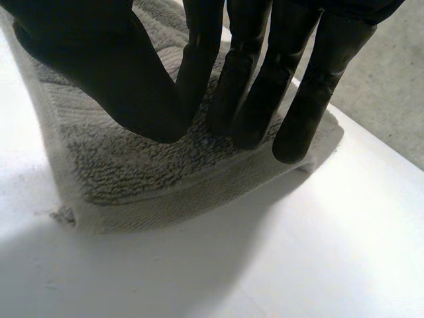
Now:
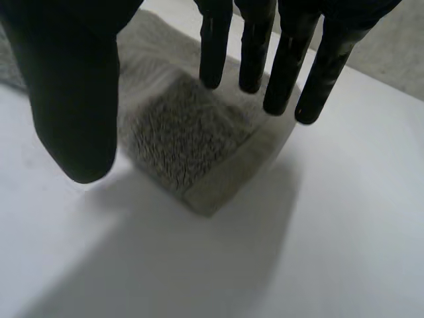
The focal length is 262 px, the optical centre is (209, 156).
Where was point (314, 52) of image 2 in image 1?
[361, 127]
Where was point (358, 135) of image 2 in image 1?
[409, 237]
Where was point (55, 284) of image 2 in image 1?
out of view
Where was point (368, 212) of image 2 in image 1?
out of view
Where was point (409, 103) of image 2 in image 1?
out of view
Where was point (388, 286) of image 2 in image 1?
out of view
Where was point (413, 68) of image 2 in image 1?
out of view
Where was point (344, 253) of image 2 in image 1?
out of view
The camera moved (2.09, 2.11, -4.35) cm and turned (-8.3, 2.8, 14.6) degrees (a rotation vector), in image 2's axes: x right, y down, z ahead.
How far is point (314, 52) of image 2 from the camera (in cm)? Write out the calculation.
Same point in image 1: (361, 127)
Lens distortion: small
Corrected for the turn = (361, 127) rotated by (8.3, -2.8, -14.6) degrees = (333, 53)
Shift in x = 333 - 314 = 19 px
Pixels from centre = 333 - 209 = 124 px
Depth = (focal length × move right - pixels from centre × move ahead) / shift = (262 × 2.09 - 124 × (-4.35)) / 19 = (547.58 - (-539.4)) / 19 = 1086.98 / 19 = 57.2 cm
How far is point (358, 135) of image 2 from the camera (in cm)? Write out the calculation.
Same point in image 1: (409, 237)
Lens distortion: small
Corrected for the turn = (409, 237) rotated by (8.3, -2.8, -14.6) degrees = (394, 147)
Shift in x = 394 - 358 = 36 px
Pixels from centre = 394 - 209 = 185 px
Depth = (focal length × move right - pixels from centre × move ahead) / shift = (262 × 2.09 - 185 × (-4.35)) / 36 = (547.58 - (-804.75)) / 36 = 1352.33 / 36 = 37.6 cm
